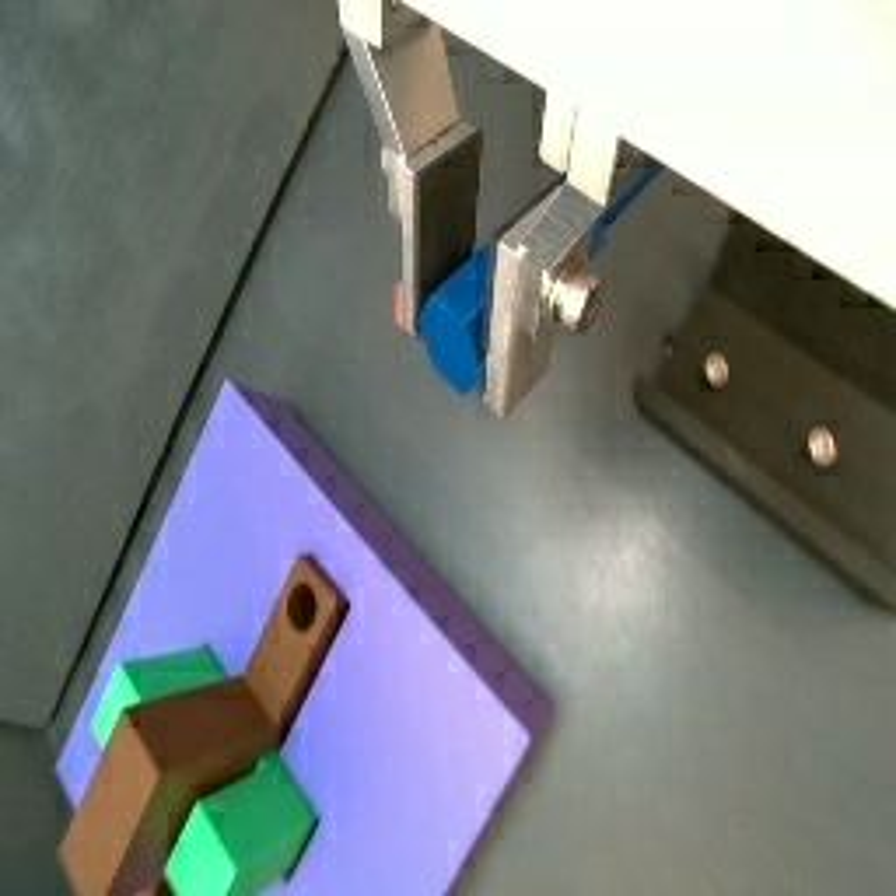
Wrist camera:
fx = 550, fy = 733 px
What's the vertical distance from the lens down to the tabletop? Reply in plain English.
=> It's 299 millimeters up.
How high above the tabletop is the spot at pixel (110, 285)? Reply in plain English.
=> Its height is 60 millimeters.
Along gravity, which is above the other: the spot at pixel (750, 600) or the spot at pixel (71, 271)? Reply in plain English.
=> It's the spot at pixel (71, 271).
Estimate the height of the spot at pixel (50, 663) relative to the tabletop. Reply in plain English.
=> It's 17 millimeters up.
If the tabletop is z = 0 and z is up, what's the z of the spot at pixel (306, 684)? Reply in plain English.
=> It's 54 millimeters up.
